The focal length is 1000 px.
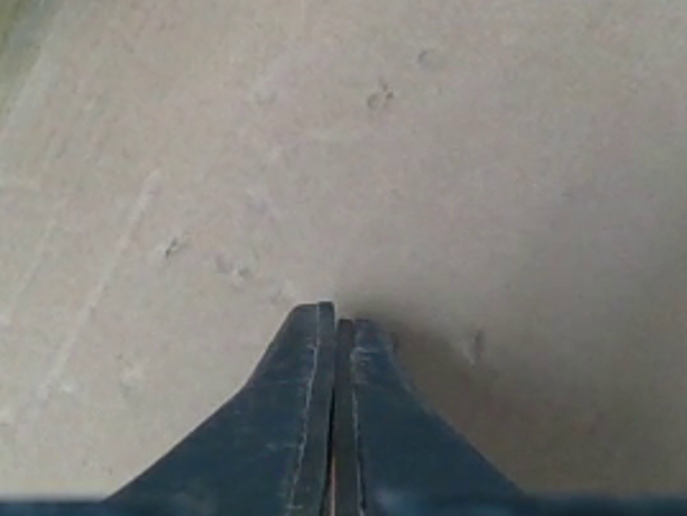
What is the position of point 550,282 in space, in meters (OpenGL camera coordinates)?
(0.030, -0.003, -0.146)

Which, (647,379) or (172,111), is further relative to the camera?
(172,111)

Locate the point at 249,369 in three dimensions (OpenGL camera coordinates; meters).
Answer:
(-0.015, -0.018, -0.162)

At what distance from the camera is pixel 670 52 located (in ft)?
0.469

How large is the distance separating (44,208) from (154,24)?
0.126ft

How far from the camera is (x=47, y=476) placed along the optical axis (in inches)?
6.87

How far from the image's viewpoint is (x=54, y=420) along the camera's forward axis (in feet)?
0.575

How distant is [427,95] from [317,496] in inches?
3.30

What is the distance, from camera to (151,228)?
0.171 metres

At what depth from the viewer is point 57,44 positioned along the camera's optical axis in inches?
7.16

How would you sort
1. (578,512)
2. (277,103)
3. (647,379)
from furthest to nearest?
(277,103), (647,379), (578,512)

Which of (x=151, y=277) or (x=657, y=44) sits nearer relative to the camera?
(x=657, y=44)

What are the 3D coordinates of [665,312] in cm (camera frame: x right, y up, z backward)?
(4.5, -0.8, -14.0)

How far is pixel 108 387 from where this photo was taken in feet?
0.563

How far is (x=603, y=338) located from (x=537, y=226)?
0.019m

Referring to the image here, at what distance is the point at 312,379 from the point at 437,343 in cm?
3.7

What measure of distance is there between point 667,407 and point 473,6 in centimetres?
6.6

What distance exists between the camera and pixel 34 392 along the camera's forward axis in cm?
17.8

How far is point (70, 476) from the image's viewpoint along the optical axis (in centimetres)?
17.3

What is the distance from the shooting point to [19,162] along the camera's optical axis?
0.183 m

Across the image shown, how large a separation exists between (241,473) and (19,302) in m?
0.105

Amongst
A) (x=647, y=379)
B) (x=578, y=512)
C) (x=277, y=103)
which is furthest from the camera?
(x=277, y=103)

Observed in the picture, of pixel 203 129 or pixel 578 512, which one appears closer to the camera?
pixel 578 512
